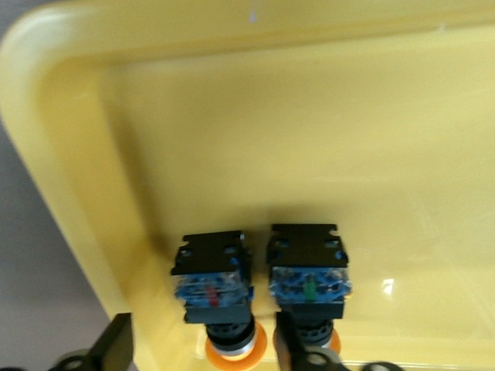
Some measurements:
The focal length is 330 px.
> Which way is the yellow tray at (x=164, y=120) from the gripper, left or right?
left
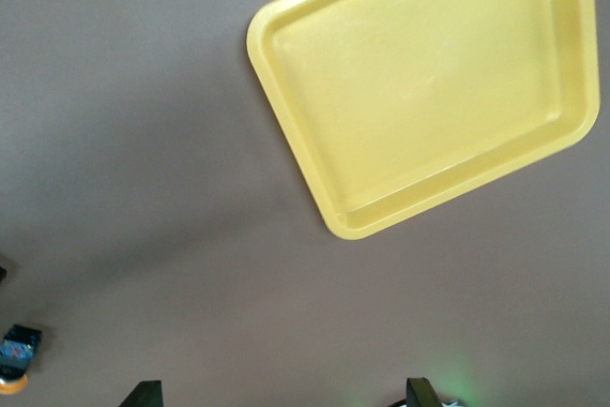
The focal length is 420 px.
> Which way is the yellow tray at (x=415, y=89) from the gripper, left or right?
right
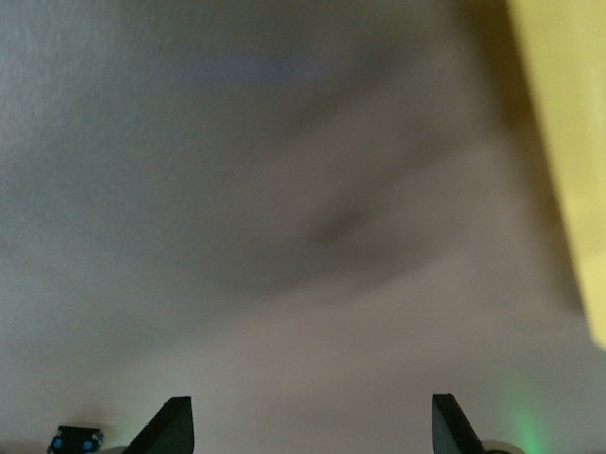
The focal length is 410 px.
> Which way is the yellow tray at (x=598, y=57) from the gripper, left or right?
right
